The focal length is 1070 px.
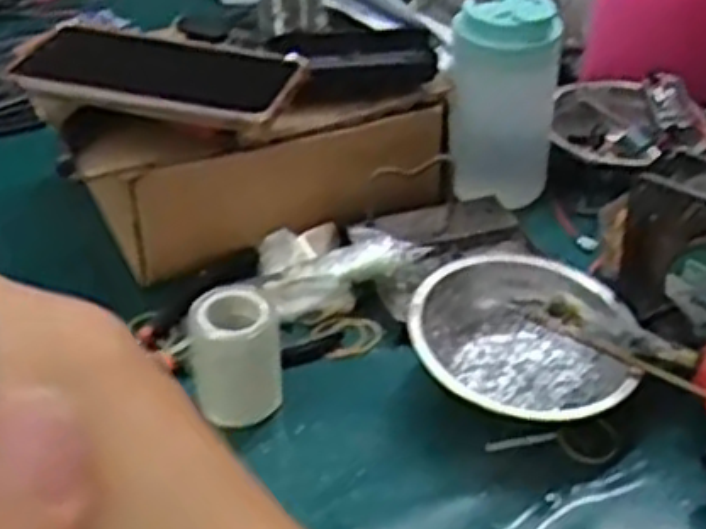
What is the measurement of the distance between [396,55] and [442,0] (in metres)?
0.156

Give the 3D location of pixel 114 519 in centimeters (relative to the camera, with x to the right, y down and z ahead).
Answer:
(-3.2, 3.5, 14.9)

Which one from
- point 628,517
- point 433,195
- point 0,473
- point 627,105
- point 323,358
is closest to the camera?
point 0,473

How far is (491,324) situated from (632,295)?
3.35 inches

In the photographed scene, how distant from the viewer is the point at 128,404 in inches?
6.44

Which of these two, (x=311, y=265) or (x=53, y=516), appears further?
(x=311, y=265)

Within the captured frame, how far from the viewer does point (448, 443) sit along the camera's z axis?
1.898 ft

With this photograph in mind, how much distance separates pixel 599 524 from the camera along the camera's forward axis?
521mm

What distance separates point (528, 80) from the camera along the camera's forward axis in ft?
2.329

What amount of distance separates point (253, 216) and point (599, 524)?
0.327 m

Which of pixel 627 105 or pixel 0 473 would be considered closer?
pixel 0 473

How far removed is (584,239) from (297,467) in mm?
275

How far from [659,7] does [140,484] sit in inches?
28.94

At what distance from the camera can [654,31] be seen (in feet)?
2.686

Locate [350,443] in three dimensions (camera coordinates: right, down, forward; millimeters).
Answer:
(-1, 96, 578)

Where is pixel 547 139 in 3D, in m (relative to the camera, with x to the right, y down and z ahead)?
(0.140, -0.090, 0.761)

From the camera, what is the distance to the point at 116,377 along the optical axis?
0.541ft

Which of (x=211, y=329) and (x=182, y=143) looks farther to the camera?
(x=182, y=143)

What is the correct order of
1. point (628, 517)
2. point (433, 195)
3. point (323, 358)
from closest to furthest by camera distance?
1. point (628, 517)
2. point (323, 358)
3. point (433, 195)

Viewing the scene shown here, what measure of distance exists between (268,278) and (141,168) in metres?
0.101

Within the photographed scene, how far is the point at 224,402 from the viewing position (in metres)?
0.582

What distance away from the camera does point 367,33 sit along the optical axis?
753mm

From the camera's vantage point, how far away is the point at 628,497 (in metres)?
0.536
